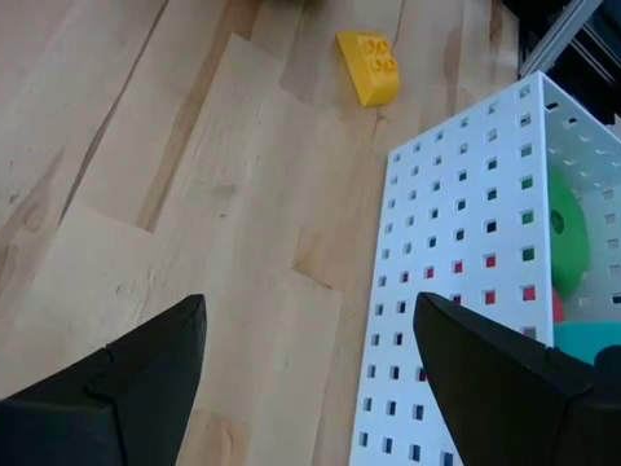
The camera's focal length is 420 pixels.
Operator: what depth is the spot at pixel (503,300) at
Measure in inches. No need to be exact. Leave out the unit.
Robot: 8
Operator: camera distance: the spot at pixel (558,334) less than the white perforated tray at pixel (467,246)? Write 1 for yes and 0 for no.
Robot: 1
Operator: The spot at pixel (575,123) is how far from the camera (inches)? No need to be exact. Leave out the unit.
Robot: 11
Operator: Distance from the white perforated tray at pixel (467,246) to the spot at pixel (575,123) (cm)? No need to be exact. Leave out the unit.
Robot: 12
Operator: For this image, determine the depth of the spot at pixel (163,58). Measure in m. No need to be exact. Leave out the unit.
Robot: 0.25
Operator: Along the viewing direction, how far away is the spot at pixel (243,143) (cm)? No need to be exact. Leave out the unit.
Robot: 27
